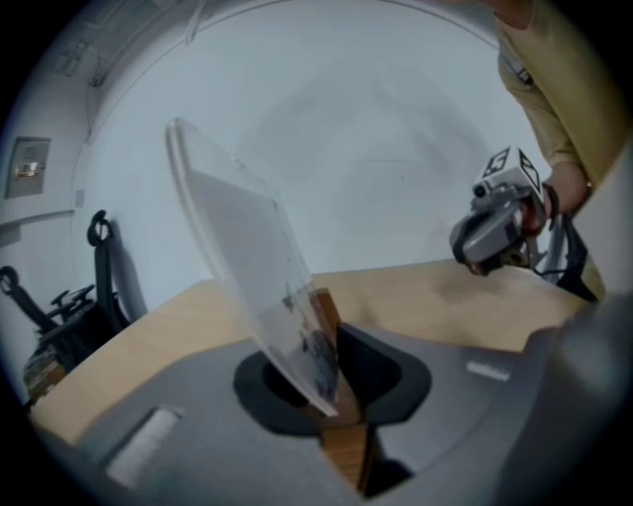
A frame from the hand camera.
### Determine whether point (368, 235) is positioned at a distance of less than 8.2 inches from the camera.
no

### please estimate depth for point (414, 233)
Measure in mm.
383 millimeters

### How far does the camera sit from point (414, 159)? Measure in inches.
13.2 inches

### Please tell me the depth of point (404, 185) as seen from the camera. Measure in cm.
35.5 centimeters

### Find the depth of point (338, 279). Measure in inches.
14.1 inches

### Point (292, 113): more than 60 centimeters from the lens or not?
no

